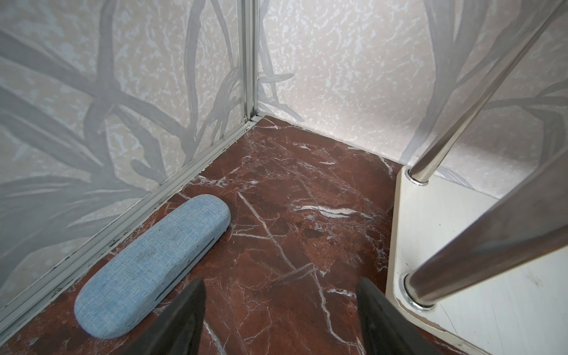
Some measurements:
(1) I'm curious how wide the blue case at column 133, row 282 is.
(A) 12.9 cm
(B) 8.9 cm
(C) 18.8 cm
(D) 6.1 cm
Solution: D
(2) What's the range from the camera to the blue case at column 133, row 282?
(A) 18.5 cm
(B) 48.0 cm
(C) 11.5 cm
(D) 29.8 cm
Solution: A
